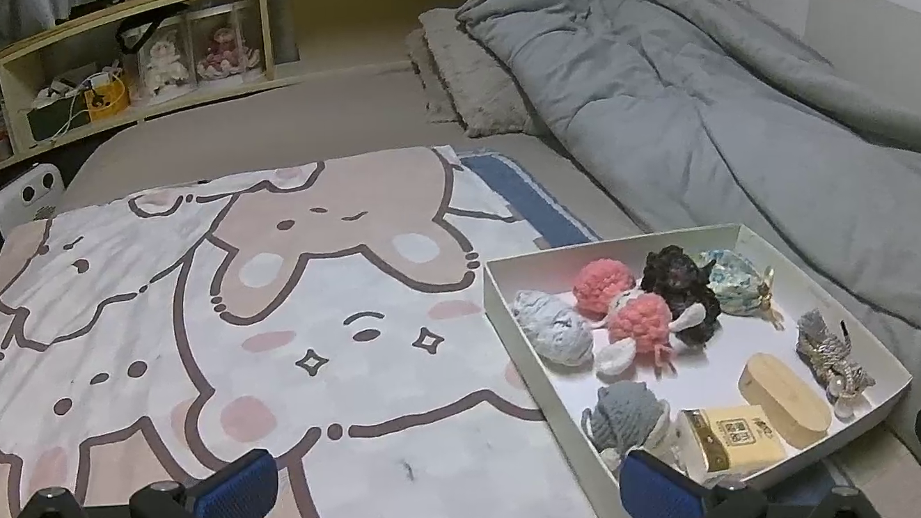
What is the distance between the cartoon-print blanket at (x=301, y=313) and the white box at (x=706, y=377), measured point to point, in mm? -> 369 mm.
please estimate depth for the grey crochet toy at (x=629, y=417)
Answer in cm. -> 31.5 cm.
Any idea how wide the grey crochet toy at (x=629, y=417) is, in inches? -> 2.0 in.
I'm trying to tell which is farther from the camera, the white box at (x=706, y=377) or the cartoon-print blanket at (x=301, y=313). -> The cartoon-print blanket.
